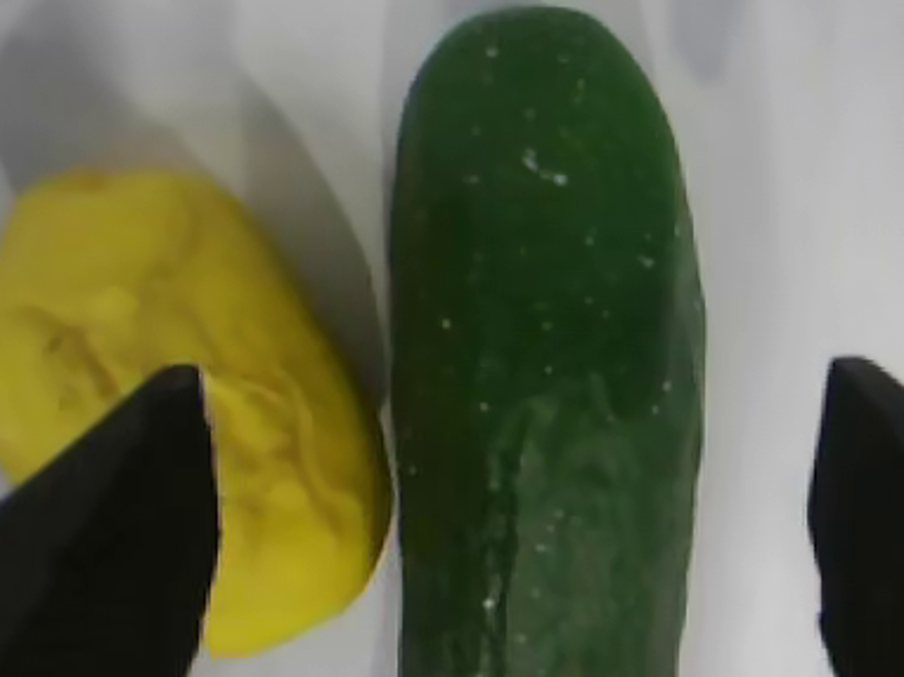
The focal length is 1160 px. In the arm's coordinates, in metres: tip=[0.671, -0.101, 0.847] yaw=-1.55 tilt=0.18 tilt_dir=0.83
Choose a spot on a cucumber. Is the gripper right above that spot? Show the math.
Cucumber: pixel (538, 432)
Going straight down, the gripper lands at: (520, 386)
Gap right in the image ≈ 0.002 m
Gap up in the image ≈ -0.005 m
Image right, in the arm's axes = (cos(yaw), sin(yaw)) = (cos(-1.55), sin(-1.55)) = (0.021, -1.000)
Image up, in the arm's axes = (-sin(yaw), cos(yaw)) = (1.000, 0.021)
Move = gap right * image right + gap up * image up = 0.002 * (0.021, -1.000) + (-0.005) * (1.000, 0.021) = (-0.005, -0.002) m
New position = tip + move = (0.671, -0.101) + (-0.005, -0.002) = (0.666, -0.103) m
Length of the move = sqrt((-0.005)^2 + (-0.002)^2) = 0.005 m
Lined up (within 0.02 m)? 0.005 < 0.02, so yes
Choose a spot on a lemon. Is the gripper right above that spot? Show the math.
Lemon: pixel (278, 476)
Going straight down, the gripper lands at: (520, 386)
Gap right in the image ≈ -0.030 m
Gap up in the image ≈ -0.016 m
Image right, in the arm's axes = (cos(yaw), sin(yaw)) = (cos(-1.55), sin(-1.55)) = (0.021, -1.000)
Image up, in the arm's axes = (-sin(yaw), cos(yaw)) = (1.000, 0.021)
Move = gap right * image right + gap up * image up = -0.030 * (0.021, -1.000) + (-0.016) * (1.000, 0.021) = (-0.017, 0.030) m
New position = tip + move = (0.671, -0.101) + (-0.017, 0.030) = (0.654, -0.071) m
Length of the move = sqrt((-0.017)^2 + 0.030^2) = 0.034 m
Lined up (within 0.02 m)? 0.034 >= 0.02, so no
